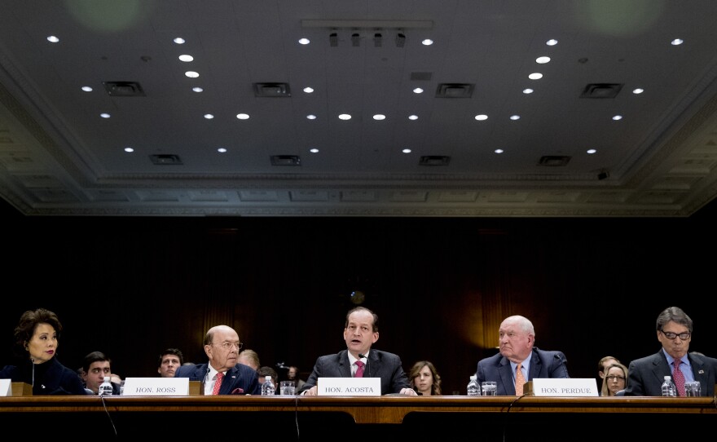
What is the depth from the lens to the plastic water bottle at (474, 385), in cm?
416.8
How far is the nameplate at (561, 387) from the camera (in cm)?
358.8
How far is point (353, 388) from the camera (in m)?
3.416
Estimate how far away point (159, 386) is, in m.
3.523
